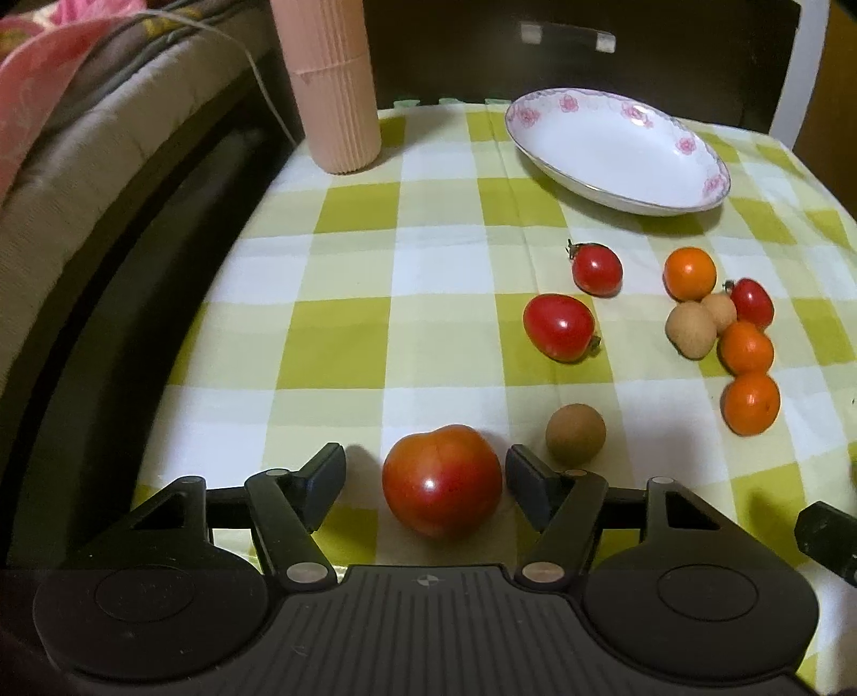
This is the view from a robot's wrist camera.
Query: Which is smaller in the real world: the large tomato at (442, 481) or the lone longan?
Result: the lone longan
Query: With the lone longan as the goal, is the required motion of the large tomato at (442, 481) to the left or to the right in the image?
Result: right
